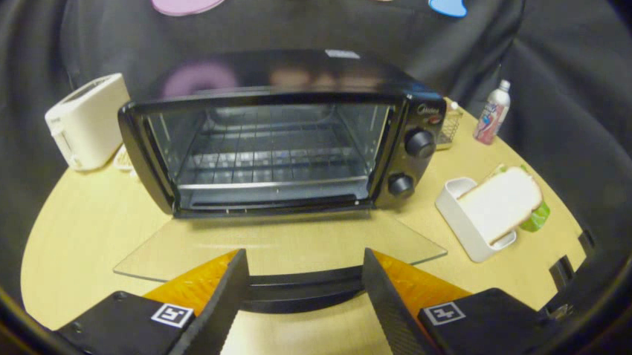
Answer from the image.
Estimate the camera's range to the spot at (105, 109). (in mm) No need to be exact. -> 347 millimetres
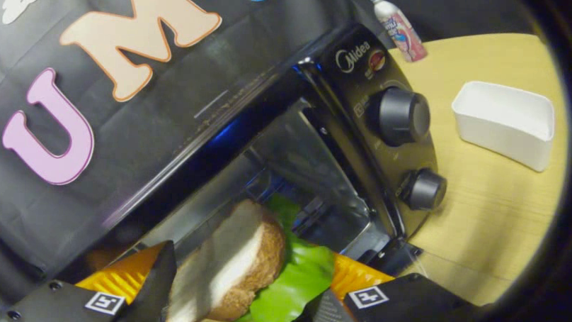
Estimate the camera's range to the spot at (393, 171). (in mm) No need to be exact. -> 120 millimetres
